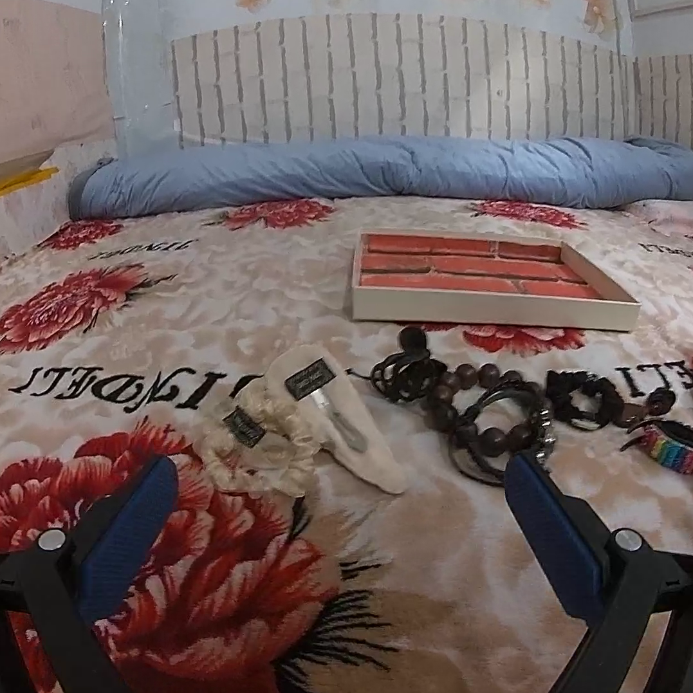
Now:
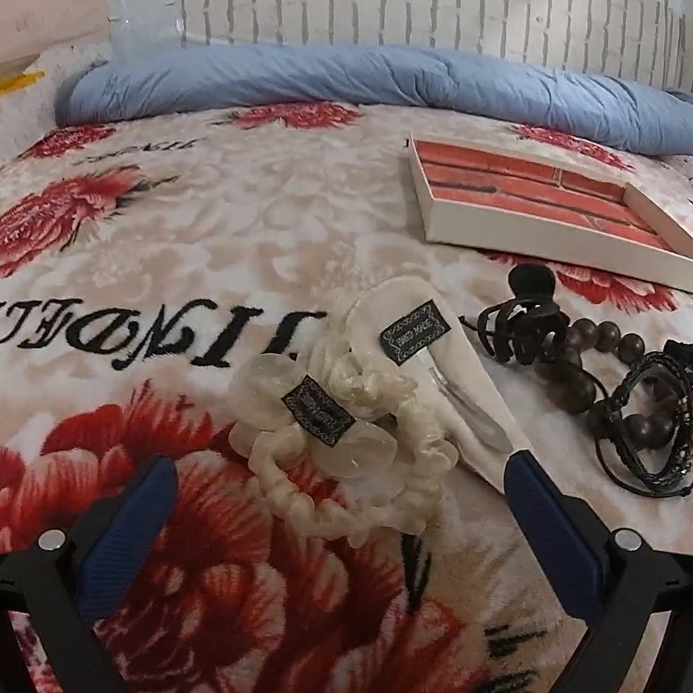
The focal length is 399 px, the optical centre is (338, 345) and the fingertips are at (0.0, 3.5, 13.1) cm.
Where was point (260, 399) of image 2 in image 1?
[213, 423]
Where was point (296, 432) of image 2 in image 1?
[229, 437]
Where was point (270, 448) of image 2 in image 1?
[211, 444]
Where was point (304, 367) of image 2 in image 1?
[237, 401]
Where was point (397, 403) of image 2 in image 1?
[285, 418]
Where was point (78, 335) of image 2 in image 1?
[100, 391]
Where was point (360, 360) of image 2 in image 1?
[270, 395]
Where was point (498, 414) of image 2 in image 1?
[366, 429]
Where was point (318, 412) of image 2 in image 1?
[242, 426]
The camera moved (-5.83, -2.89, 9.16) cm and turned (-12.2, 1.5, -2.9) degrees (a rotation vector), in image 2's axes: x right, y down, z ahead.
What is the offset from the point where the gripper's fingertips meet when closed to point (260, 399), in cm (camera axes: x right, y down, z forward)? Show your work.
Match in image 1: (213, 423)
Lens distortion: small
With the camera's turn undone = (213, 423) rotated by (12.2, -1.5, 2.9) degrees = (202, 331)
Disparity in y = 331 - 399 = -68 px
Pixels from centre = 331 - 345 = -14 px
Depth = (focal length * move down - pixels from centre * move ahead) / disparity = (399 * (-2.89) - (-14) * 9.16) / (-68) = (-1153.11 - (-128.24)) / (-68) = -1024.87 / (-68) = 15.1 cm
Right of the camera = (x - centre x) * depth / focal length = (260 - 338) * 15.1 / 399 = -3.0 cm
Down from the camera = (y - centre y) * depth / focal length = (399 - 345) * 15.1 / 399 = 2.0 cm
From the fingertips = (right, down, depth) - fingertips = (-3.0, 2.0, 15.1) - (0.0, 3.5, 13.1) = (-3.0, -1.5, 2.0) cm
Would the fingertips close on that exact spot? no
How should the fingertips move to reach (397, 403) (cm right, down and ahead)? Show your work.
Match in image 1: (285, 418)
Lens distortion: small
With the camera's turn undone = (285, 418) rotated by (12.2, -1.5, 2.9) degrees = (274, 329)
Disparity in x = 274 - 397 = -123 px
Pixels from centre = 274 - 338 = -64 px
Depth = (focal length * move right - pixels from centre * move ahead) / disparity = (399 * (-5.83) - (-64) * 9.16) / (-123) = (-2326.17 - (-586.24)) / (-123) = -1739.93 / (-123) = 14.1 cm
Right of the camera = (x - centre x) * depth / focal length = (397 - 338) * 14.1 / 399 = 2.1 cm
Down from the camera = (y - centre y) * depth / focal length = (403 - 345) * 14.1 / 399 = 2.0 cm
From the fingertips = (right, down, depth) - fingertips = (2.1, 2.0, 14.1) - (0.0, 3.5, 13.1) = (2.1, -1.5, 1.0) cm
Would the fingertips close on that exact spot? maybe
